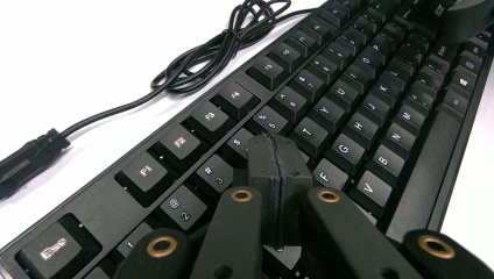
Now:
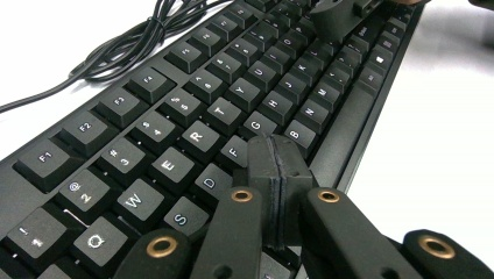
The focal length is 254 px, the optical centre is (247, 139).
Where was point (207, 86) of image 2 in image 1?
[293, 105]
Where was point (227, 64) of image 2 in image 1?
[310, 82]
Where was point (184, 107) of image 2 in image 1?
[272, 126]
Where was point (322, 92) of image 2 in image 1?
[406, 116]
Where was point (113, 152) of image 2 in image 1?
[208, 170]
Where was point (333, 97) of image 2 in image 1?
[419, 121]
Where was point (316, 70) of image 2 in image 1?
[398, 91]
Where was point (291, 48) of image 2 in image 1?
[370, 67]
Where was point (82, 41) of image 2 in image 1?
[160, 51]
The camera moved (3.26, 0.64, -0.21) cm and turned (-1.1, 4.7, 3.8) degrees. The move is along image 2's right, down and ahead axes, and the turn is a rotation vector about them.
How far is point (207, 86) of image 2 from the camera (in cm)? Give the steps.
Same point in image 1: (293, 105)
Lens distortion: small
With the camera's turn undone = (293, 105) rotated by (1.1, -4.7, -3.8) degrees = (269, 98)
Parallax in x = 269 - 207 = 62 px
Pixels from centre = 269 - 247 = 22 px
Depth = (focal length * move right - pixels from centre * move ahead) / parallax = (254 * 3.26 - 22 * (-0.21)) / 62 = (828.04 - (-4.62)) / 62 = 832.66 / 62 = 13.4 cm
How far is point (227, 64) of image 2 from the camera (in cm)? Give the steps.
Same point in image 1: (310, 82)
Lens distortion: small
With the camera's turn undone = (310, 82) rotated by (1.1, -4.7, -3.8) degrees = (285, 74)
Parallax in x = 285 - 227 = 58 px
Pixels from centre = 285 - 247 = 38 px
Depth = (focal length * move right - pixels from centre * move ahead) / parallax = (254 * 3.26 - 38 * (-0.21)) / 58 = (828.04 - (-7.98)) / 58 = 836.02 / 58 = 14.4 cm
